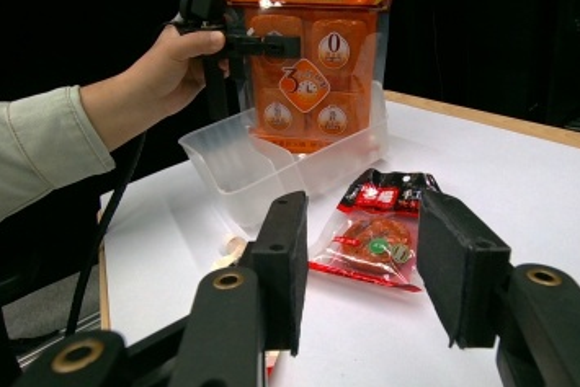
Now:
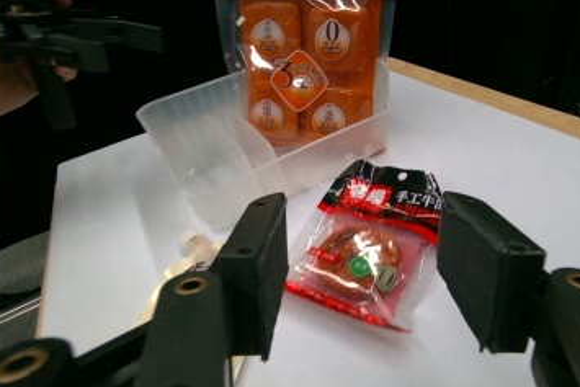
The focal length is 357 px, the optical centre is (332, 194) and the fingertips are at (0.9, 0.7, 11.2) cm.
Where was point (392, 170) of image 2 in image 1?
[398, 175]
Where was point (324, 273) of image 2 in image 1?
[348, 255]
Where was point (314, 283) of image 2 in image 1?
[341, 263]
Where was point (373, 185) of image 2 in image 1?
[382, 188]
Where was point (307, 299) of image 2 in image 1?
[337, 275]
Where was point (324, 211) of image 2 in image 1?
[342, 211]
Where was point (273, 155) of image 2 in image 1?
[292, 160]
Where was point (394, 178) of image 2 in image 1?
[400, 181]
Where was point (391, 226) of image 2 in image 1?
[400, 216]
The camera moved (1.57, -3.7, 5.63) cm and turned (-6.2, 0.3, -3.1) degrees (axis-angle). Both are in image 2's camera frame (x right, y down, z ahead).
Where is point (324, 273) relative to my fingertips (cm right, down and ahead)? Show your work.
Match in image 1: (348, 255)
Lens distortion: small
Without the rotation = (348, 255) rotated by (6.2, -0.3, 3.1) degrees = (344, 217)
Disparity in y = 217 - 273 = -56 px
Pixels from centre = 217 - 194 = 23 px
Depth = (focal length · move down - pixels from centre · move ahead) / disparity = (357 · (-3.7) - 23 · 5.63) / (-56) = (-1320.9 - 129.49) / (-56) = -1450.39 / (-56) = 25.9 cm
Right of the camera = (x - centre x) · depth / focal length = (324 - 332) · 25.9 / 357 = -0.6 cm
Down from the camera = (y - centre y) · depth / focal length = (273 - 194) · 25.9 / 357 = 5.7 cm
From the fingertips = (right, down, depth) - fingertips = (-0.6, 5.7, 25.9) - (0.9, 0.7, 11.2) = (-1.5, 5.0, 14.7) cm
Between the fingers? no
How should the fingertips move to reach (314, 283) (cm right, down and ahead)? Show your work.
Match in image 1: (341, 263)
Lens distortion: small
Without the rotation = (341, 263) rotated by (6.2, -0.3, 3.1) degrees = (336, 224)
Disparity in y = 224 - 283 = -59 px
Pixels from centre = 224 - 194 = 30 px
Depth = (focal length · move down - pixels from centre · move ahead) / disparity = (357 · (-3.7) - 30 · 5.63) / (-59) = (-1320.9 - 168.9) / (-59) = -1489.8 / (-59) = 25.3 cm
Right of the camera = (x - centre x) · depth / focal length = (314 - 332) · 25.3 / 357 = -1.3 cm
Down from the camera = (y - centre y) · depth / focal length = (283 - 194) · 25.3 / 357 = 6.3 cm
From the fingertips = (right, down, depth) - fingertips = (-1.3, 6.3, 25.3) - (0.9, 0.7, 11.2) = (-2.2, 5.6, 14.1) cm
Between the fingers? no
